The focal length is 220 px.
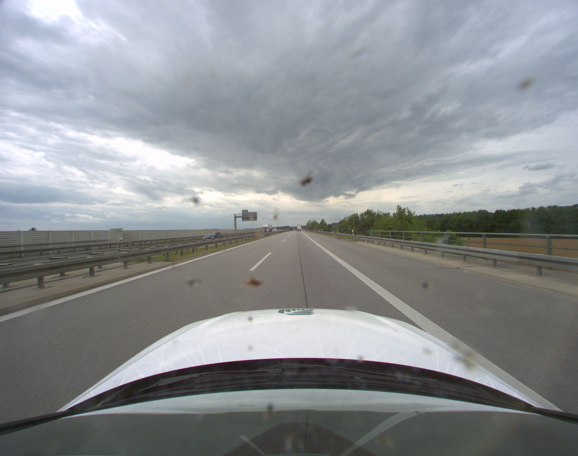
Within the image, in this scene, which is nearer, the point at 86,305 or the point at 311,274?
the point at 86,305

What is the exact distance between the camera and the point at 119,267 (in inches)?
329

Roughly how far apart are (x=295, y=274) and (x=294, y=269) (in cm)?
90

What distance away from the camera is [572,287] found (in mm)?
4947

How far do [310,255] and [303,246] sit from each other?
528 centimetres

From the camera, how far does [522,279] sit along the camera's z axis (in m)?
5.83

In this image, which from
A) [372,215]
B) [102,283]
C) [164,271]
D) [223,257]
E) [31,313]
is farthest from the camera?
[372,215]

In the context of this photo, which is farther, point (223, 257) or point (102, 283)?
point (223, 257)

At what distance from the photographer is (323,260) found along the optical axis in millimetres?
10073

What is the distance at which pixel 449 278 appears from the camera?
6.28 metres

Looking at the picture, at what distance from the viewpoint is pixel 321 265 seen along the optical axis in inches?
344

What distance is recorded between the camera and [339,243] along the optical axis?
21.0 metres

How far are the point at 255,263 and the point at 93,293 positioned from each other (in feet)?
17.4

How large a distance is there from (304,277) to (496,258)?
663cm

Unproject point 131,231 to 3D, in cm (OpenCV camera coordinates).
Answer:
(-2303, 64, 3077)

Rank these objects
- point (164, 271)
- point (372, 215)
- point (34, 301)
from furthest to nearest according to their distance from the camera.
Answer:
point (372, 215), point (164, 271), point (34, 301)

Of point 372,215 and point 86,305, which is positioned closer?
point 86,305

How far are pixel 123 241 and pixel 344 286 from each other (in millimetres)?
34367

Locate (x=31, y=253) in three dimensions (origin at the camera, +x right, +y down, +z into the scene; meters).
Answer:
(-22.27, 2.27, 18.39)

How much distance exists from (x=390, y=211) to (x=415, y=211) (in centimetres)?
306

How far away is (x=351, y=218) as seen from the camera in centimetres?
4230

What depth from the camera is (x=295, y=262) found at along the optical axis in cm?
946

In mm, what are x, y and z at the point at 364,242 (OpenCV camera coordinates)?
(6837, 1511, 20715)
